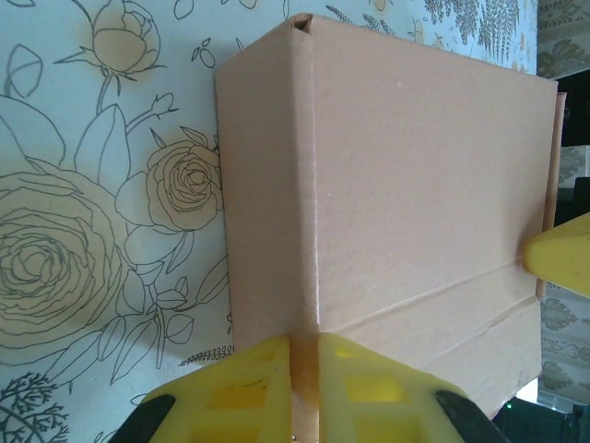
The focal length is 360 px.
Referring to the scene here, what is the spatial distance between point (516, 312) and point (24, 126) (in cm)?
18.3

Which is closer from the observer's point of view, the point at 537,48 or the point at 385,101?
the point at 385,101

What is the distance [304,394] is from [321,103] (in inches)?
2.62

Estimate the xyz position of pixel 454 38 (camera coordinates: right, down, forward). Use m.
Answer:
(0.111, -0.131, 0.253)

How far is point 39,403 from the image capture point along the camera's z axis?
0.080 meters

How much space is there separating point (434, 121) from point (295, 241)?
56 mm

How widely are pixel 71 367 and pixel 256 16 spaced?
0.116 meters

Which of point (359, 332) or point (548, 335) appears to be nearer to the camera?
point (359, 332)

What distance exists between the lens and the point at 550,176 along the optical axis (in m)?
0.161

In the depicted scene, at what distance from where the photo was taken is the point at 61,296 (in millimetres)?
82

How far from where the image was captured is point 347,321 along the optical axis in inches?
3.54

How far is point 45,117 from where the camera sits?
77 mm

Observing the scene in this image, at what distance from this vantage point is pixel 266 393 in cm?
6.5

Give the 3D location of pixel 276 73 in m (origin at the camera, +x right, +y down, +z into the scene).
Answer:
(-0.005, -0.033, 0.080)

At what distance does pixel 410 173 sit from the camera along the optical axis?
3.92 inches

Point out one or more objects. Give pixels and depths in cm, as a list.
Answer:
- box [415,185]: 10.2 cm

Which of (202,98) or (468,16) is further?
(468,16)

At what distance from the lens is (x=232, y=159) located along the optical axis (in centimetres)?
10.3
